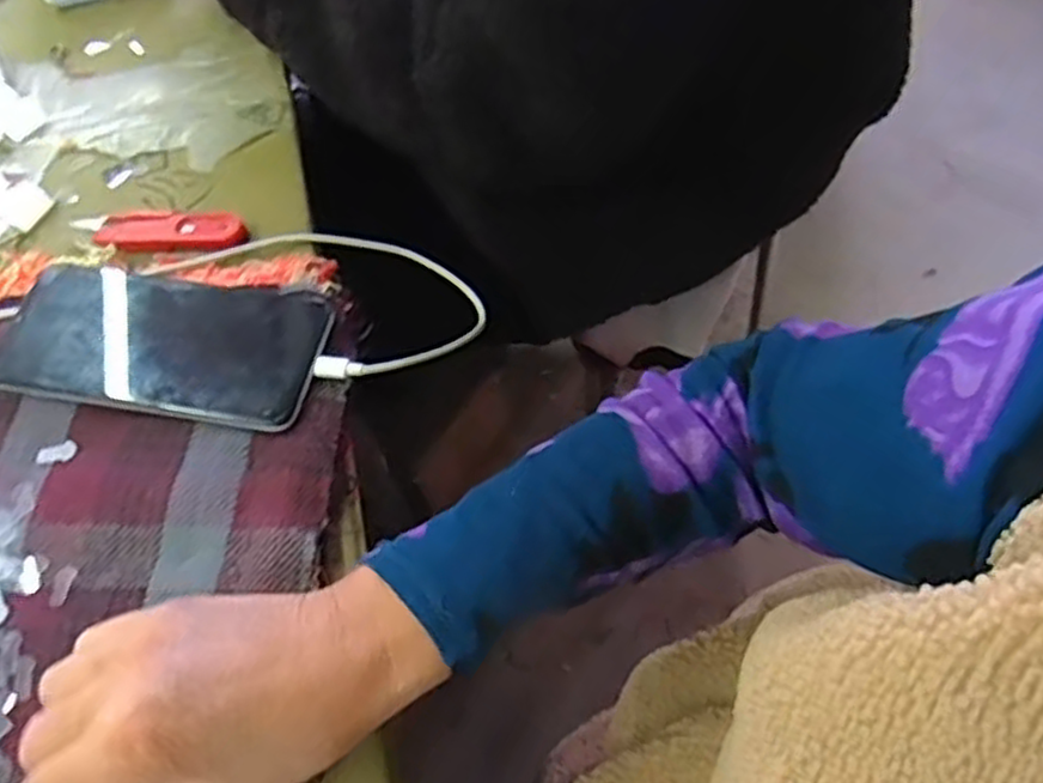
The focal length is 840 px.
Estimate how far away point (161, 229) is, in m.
0.47
